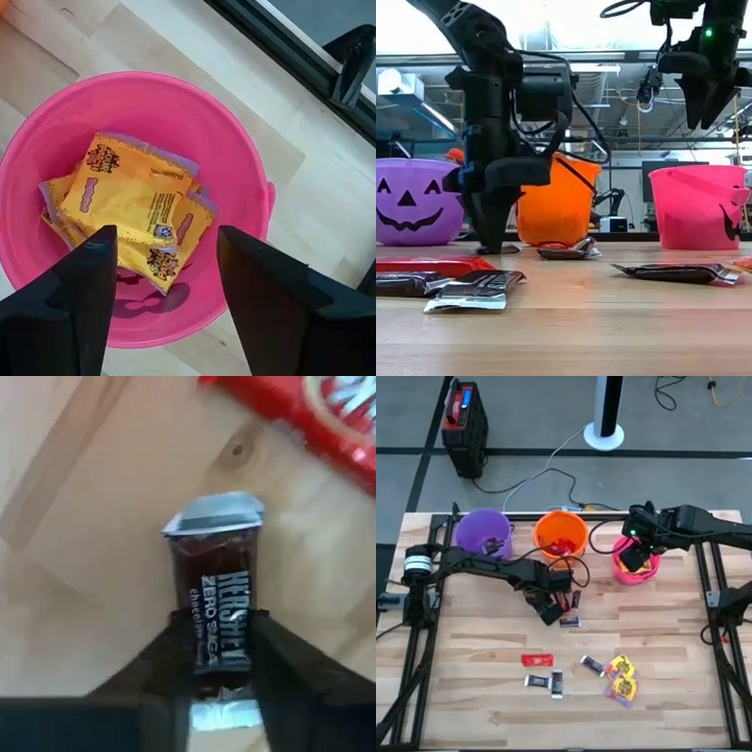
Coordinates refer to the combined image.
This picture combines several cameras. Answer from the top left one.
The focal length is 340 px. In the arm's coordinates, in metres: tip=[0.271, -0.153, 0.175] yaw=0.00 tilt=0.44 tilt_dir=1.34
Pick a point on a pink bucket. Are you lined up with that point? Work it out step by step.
Pink bucket: pixel (29, 199)
Going straight down, the gripper lands at: (140, 225)
Offset right in the picture ≈ -0.072 m
Offset up in the picture ≈ 0.017 m
Picture right, in the arm's axes = (cos(yaw), sin(yaw)) = (cos(0.00), sin(0.00)) = (1.000, 0.000)
Picture up, in the arm's axes = (-sin(yaw), cos(yaw)) = (0.000, 1.000)
Move = offset right * picture right + offset up * picture up = -0.072 * (1.000, 0.000) + 0.017 * (0.000, 1.000) = (-0.072, 0.017) m
Goal = tip + move = (0.271, -0.153) + (-0.072, 0.017) = (0.199, -0.136) m
Length of the move = sqrt((-0.072)^2 + 0.017^2) = 0.074 m
Lined up (within 0.02 m)? 0.074 >= 0.02, so no
